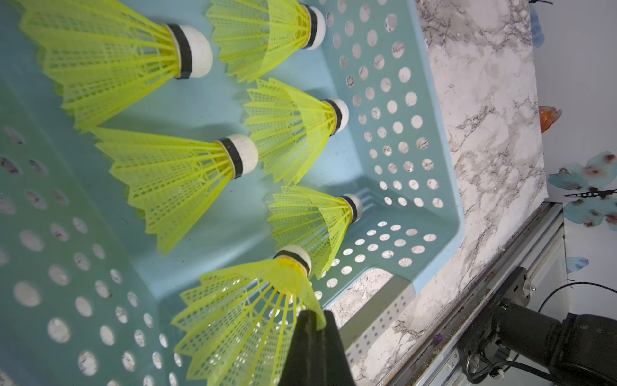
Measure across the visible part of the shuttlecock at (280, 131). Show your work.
Actual span: about 6.2 cm
Edge pixels: (245, 121), (325, 145)
Span in the image = sqrt((325 - 245)^2 + (145 - 121)^2) = 84 px
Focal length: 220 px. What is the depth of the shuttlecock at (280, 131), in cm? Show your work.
Distance = focal length * actual span / span in the image = 220 * 6.2 / 84 = 16.2 cm
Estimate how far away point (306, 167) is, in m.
0.15
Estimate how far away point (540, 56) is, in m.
0.41
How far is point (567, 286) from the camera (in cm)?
49.0
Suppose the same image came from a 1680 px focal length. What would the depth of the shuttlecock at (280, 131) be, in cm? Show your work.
Distance = focal length * actual span / span in the image = 1680 * 6.2 / 84 = 124.0 cm
